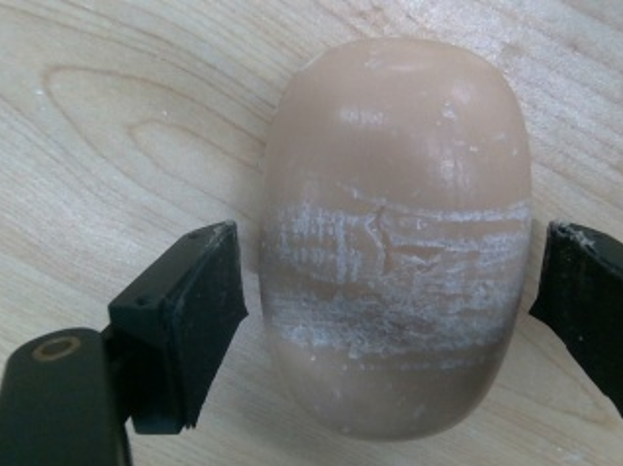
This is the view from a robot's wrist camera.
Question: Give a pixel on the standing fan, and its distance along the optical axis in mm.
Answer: not in this picture

Question: Any idea how wide the beige oval soap bar at (398, 235) is? Report lengths in mm.
Answer: 49 millimeters

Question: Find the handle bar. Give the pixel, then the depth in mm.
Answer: can't see any handle bar

